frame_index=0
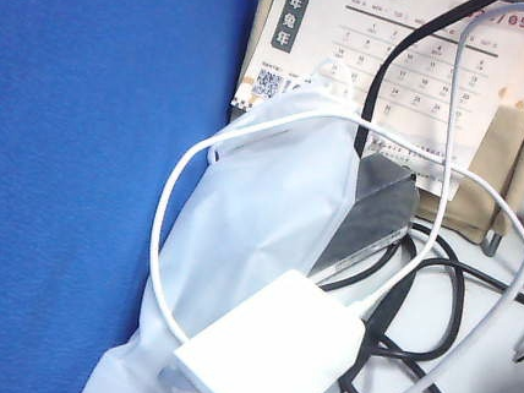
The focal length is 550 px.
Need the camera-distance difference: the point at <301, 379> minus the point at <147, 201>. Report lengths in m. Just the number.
-0.058
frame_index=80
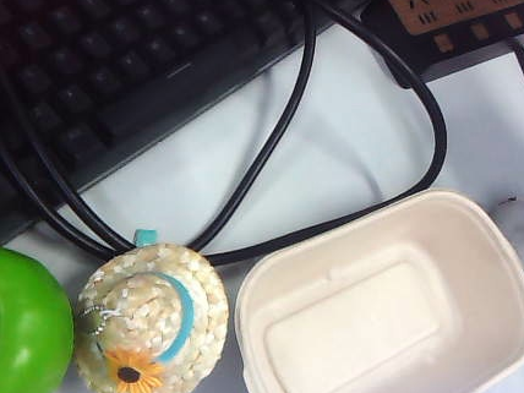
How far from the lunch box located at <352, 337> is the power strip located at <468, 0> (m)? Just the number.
0.285
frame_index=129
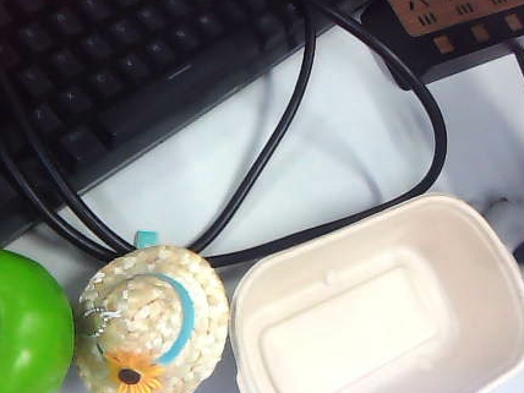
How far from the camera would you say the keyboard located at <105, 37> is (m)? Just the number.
0.307
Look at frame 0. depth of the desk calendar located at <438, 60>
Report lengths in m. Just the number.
0.330
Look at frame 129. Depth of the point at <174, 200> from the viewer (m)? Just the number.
0.326
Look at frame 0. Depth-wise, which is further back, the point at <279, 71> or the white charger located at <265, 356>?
point at <279, 71>
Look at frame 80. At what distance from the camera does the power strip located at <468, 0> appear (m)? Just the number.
0.445
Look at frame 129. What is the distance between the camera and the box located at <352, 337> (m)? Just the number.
0.332
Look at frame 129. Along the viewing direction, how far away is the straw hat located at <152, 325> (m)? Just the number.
0.230
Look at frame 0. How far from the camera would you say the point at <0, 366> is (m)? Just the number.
0.169
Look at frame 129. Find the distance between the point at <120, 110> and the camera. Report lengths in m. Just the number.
0.295
